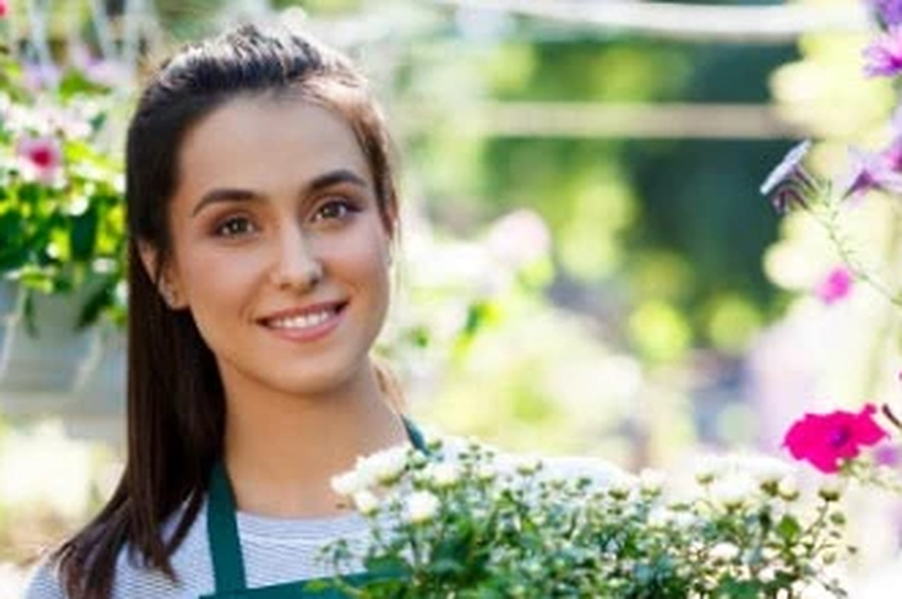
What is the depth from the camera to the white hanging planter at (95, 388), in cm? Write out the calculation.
Opposite edges: (112, 330), (106, 443)
Real size parallel to the image plane ≈ 13.1 cm
Size in pixels = √((112 - 106)² + (443 - 330)²) = 113 px
Focal length ≈ 2740 px
Depth = focal length × real size / size in pixels = 2740 × 13.1 / 113 = 317.6 cm
